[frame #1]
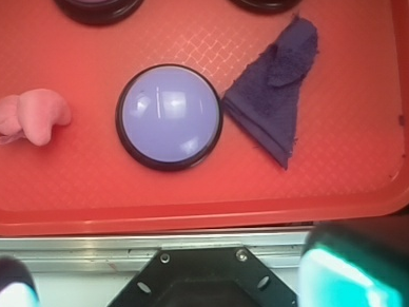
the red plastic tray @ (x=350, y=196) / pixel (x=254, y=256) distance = 9.7 centimeters
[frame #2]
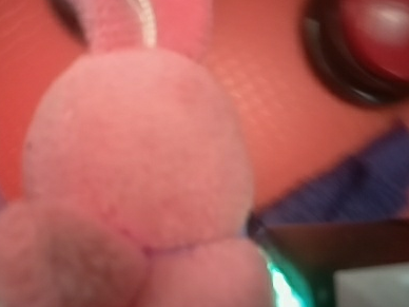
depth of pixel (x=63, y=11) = 18.3 centimeters
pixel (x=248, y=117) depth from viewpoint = 19.2 centimeters
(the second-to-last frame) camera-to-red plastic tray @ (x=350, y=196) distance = 30.0 centimeters
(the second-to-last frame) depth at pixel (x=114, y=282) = 28.0 centimeters
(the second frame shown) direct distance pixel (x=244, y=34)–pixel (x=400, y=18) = 7.6 centimeters
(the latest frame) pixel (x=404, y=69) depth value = 17.1 centimeters
